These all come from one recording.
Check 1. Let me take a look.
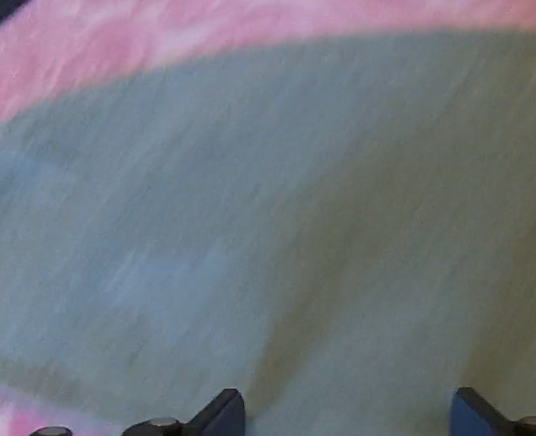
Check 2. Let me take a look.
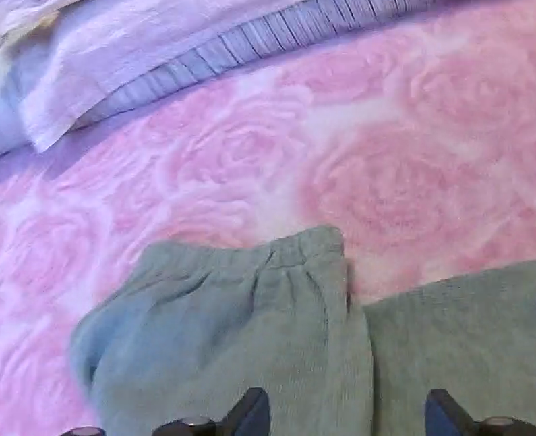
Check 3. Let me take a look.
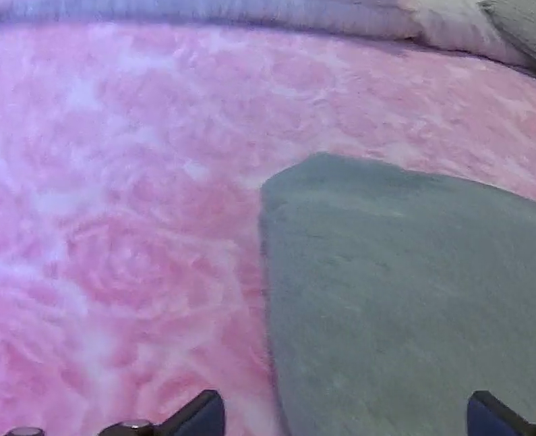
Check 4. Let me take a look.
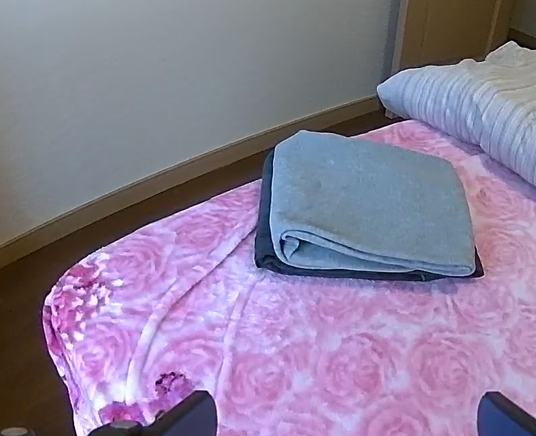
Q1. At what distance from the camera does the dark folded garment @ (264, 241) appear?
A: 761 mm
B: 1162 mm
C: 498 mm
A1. A

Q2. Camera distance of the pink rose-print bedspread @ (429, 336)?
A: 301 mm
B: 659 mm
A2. B

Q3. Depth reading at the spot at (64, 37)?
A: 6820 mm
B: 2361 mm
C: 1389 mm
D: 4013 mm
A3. C

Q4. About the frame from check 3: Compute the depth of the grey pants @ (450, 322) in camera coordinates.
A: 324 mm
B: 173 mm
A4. A

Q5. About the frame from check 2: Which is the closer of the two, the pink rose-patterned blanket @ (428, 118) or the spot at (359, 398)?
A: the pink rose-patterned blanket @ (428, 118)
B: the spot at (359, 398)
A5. B

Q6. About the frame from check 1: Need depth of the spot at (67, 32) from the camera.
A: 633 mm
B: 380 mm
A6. B

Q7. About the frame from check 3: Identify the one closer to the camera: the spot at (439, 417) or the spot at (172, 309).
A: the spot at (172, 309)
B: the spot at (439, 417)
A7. B

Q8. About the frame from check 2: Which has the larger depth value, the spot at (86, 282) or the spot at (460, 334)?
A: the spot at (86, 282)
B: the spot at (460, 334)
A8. A

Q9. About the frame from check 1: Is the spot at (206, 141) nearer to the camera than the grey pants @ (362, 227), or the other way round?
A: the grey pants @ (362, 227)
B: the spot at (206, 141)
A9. A

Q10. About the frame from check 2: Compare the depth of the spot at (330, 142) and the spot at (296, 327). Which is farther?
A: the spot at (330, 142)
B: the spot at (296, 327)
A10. A

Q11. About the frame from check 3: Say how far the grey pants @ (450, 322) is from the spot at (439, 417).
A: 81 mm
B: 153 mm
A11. A

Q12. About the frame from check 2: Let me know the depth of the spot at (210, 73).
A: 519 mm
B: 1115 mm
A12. A

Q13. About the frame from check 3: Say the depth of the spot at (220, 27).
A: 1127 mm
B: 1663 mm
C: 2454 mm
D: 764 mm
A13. D

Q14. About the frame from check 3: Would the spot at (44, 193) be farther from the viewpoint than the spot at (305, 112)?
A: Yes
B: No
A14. B

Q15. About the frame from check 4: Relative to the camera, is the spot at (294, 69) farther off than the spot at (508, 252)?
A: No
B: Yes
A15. B

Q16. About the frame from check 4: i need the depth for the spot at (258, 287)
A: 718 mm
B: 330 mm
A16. A

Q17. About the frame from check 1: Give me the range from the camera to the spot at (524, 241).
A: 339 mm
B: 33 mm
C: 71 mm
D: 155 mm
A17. D

